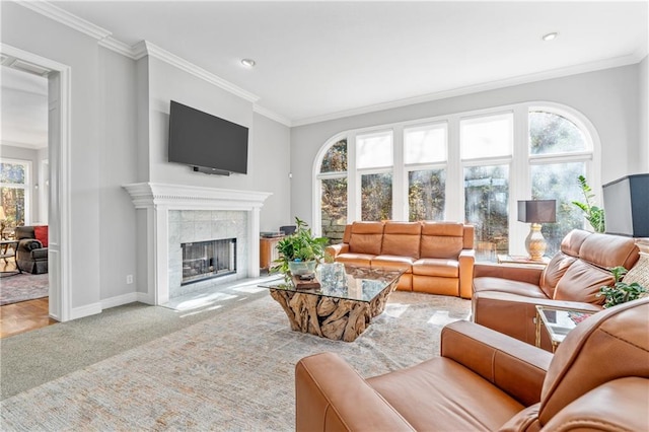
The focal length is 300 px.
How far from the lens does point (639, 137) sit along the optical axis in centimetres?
368

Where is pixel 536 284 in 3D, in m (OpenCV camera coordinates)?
(1.99, 0.64, 2.79)

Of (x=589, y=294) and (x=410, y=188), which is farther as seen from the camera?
(x=410, y=188)

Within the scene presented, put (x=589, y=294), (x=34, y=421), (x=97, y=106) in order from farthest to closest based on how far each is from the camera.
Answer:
1. (x=97, y=106)
2. (x=589, y=294)
3. (x=34, y=421)

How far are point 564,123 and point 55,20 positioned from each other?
6.18 metres

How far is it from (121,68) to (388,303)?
4.20m

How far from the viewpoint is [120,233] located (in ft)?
11.5

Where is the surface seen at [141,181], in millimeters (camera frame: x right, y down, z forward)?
(-2226, -425, 3611)

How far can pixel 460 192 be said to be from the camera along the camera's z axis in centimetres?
481

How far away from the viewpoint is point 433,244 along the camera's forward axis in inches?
174

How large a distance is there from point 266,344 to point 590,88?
5.10 m

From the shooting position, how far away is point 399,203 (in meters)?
5.32

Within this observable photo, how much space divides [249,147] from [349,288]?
11.4ft

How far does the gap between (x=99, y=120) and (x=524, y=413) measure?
4240 mm

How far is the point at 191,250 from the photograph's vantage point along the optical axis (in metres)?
4.15

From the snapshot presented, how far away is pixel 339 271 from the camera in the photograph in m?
3.19

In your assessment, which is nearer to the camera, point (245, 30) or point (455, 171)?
point (245, 30)

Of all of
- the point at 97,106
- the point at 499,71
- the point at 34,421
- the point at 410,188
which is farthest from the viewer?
the point at 410,188

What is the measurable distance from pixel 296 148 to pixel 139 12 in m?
3.70

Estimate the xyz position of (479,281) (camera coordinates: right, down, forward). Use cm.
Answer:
(145, 61, 278)

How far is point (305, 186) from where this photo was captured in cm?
626

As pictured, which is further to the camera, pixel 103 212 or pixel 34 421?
pixel 103 212

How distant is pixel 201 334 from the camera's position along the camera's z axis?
2.62 m
